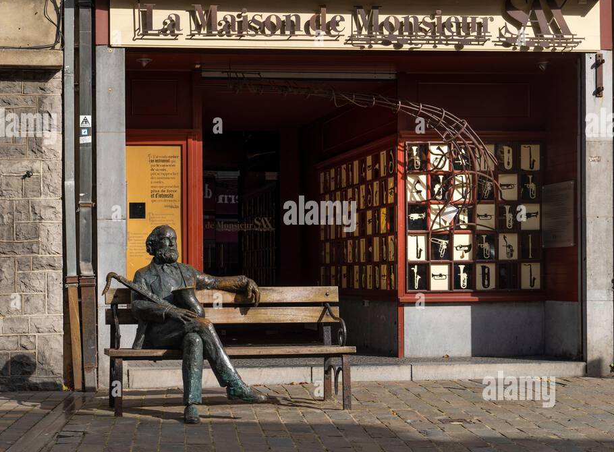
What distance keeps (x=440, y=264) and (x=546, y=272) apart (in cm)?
136

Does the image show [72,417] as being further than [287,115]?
No

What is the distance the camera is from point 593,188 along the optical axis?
1191cm

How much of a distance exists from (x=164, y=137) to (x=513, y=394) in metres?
5.02

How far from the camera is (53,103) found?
1128 centimetres

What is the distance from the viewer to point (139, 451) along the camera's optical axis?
7.28 m

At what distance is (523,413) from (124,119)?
5.36 meters

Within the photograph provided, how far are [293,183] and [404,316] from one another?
14.6ft

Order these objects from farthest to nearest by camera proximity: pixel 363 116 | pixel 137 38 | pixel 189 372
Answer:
1. pixel 363 116
2. pixel 137 38
3. pixel 189 372

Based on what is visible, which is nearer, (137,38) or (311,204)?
(137,38)

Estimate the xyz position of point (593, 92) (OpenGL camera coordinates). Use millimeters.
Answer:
(3358, 1570, -11913)

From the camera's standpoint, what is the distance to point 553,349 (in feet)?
41.0

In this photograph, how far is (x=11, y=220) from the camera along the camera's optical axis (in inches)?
441

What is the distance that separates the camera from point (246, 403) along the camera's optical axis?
9.74 m

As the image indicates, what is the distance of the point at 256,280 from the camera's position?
643 inches

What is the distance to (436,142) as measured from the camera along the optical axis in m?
12.6

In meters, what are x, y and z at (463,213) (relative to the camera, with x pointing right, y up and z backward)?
(1.96, 0.16, -12.76)

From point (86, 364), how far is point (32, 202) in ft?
6.18

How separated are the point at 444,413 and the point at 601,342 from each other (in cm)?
355

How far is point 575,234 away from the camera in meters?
12.1

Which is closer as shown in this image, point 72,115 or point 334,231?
point 72,115

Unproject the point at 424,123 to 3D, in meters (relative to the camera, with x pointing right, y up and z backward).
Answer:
(1.45, 1.27, -12.57)

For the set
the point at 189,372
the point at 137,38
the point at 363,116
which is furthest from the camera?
the point at 363,116
